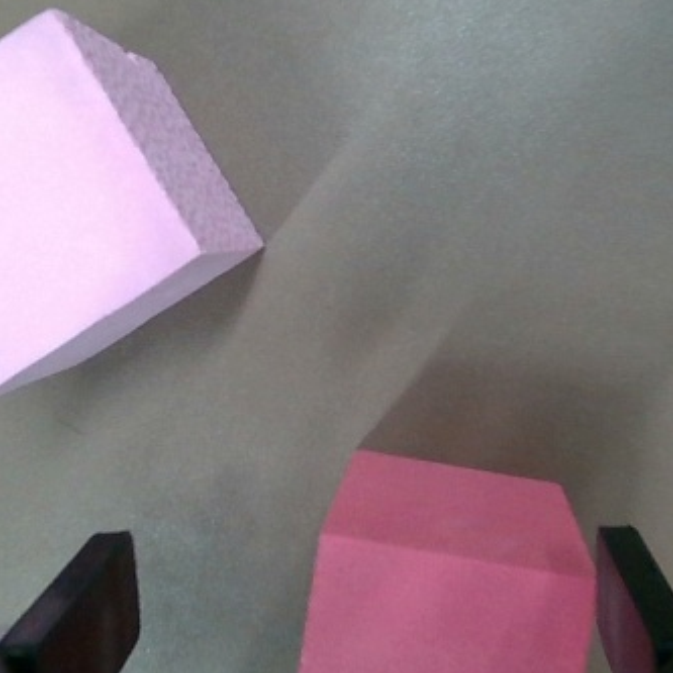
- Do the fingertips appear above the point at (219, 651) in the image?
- Yes.
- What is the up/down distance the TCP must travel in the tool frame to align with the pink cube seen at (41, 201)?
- 7.1 cm up.
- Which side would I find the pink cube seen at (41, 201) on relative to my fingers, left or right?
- Left.
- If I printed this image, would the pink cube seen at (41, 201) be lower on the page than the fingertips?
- No.
